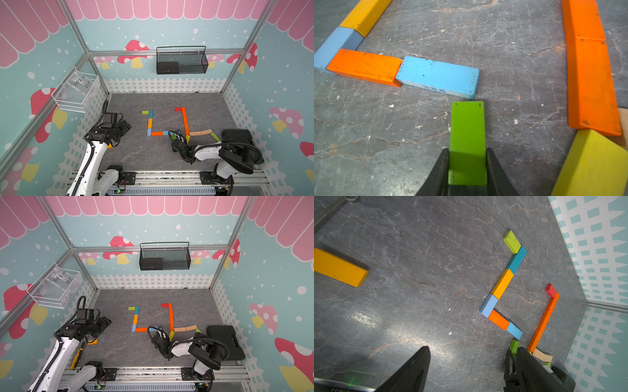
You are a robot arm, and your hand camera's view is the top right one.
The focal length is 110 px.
To grasp the green block near x=467, y=129, what opening width is needed?
0.029 meters
Find the distance between the light blue block near x=438, y=76 and the camera.
0.115 meters
Give me the depth of the green block near x=467, y=129.
0.093 meters
